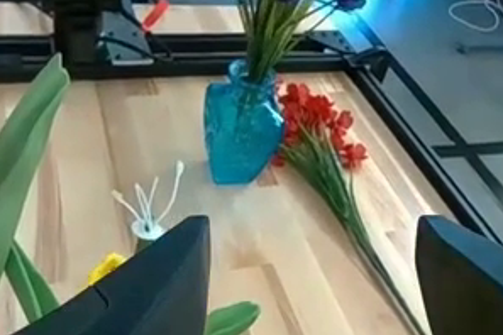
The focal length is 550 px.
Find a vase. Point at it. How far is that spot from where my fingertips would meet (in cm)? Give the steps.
Where the fingertips would meet: pixel (327, 242), depth ≈ 10.9 cm
Vase: pixel (241, 114), depth ≈ 52.3 cm
Forward = object depth − fingertip depth = 52.3 − 10.9 = 41.4 cm
Right of the fingertips ≈ -4.1 cm
Down from the fingertips ≈ -5.2 cm
Total distance = √(forward² + right² + down²) = √(41.4² + (-4.1)² + (-5.2)²) = 41.9 cm
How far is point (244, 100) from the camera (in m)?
0.520
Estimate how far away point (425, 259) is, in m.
0.101
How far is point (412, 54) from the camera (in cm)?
270.7
